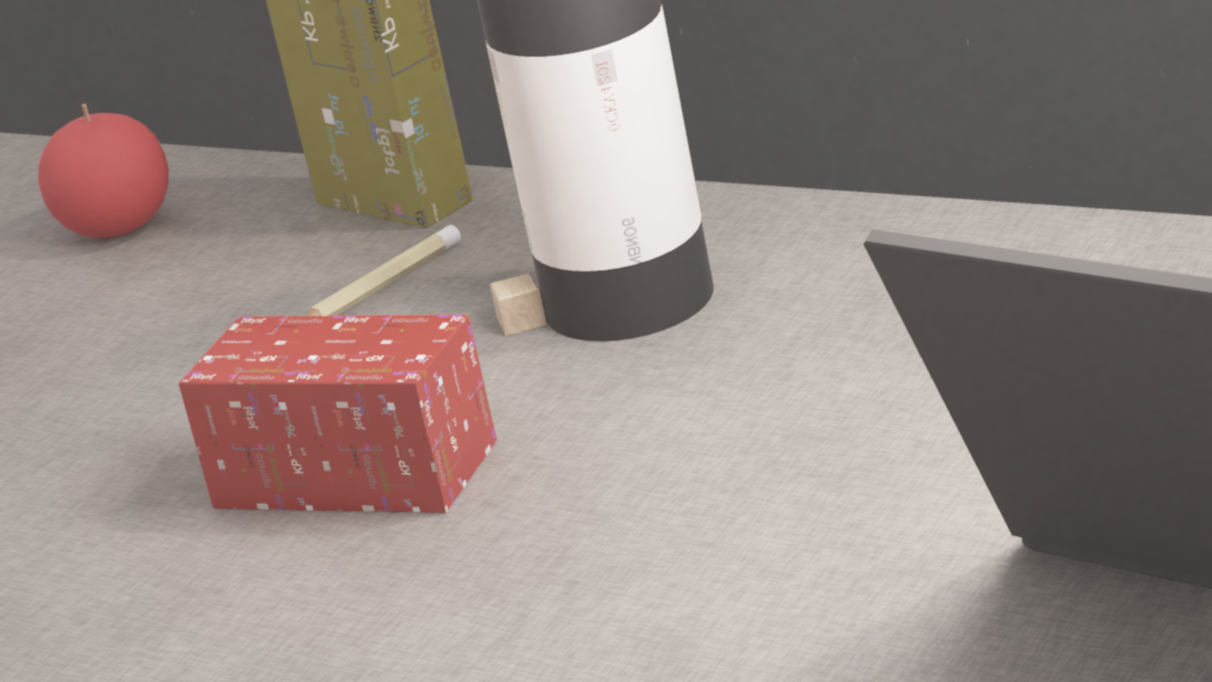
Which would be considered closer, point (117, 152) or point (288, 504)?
point (288, 504)

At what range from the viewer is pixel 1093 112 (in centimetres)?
175.4

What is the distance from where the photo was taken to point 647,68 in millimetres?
1469

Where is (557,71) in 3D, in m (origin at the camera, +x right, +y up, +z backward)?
(-0.023, 0.129, -1.454)

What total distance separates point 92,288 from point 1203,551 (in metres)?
0.731

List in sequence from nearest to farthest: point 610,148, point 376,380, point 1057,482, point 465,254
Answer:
1. point 1057,482
2. point 376,380
3. point 610,148
4. point 465,254

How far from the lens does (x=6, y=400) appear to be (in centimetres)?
158.8

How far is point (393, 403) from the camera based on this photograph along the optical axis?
4.500 feet

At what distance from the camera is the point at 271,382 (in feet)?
4.559

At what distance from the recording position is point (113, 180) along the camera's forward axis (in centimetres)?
171.8

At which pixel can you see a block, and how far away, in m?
(518, 304), 1.540 m

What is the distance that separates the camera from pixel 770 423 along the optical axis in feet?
4.634

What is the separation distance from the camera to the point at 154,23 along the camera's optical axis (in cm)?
210.3

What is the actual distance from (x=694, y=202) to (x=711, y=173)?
39.8cm

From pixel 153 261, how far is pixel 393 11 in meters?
0.209

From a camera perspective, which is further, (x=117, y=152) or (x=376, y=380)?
(x=117, y=152)

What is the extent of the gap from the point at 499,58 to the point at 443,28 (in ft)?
1.665

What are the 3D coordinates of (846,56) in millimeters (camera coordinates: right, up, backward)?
(144, 171, -1823)
